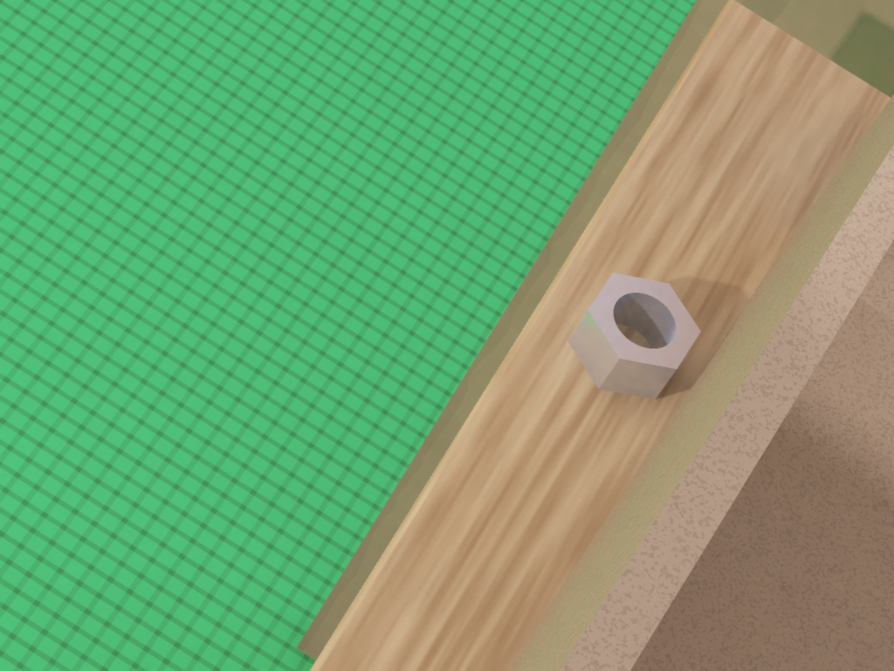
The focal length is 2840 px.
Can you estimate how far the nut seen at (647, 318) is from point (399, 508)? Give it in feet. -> 1.7 feet.
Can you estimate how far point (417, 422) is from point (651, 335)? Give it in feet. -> 2.4 feet.
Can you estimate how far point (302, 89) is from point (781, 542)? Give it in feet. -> 3.0 feet.
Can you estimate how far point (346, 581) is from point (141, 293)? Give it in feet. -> 0.8 feet.
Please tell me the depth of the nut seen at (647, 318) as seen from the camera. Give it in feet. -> 2.9 feet.
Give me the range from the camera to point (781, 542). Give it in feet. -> 2.8 feet.
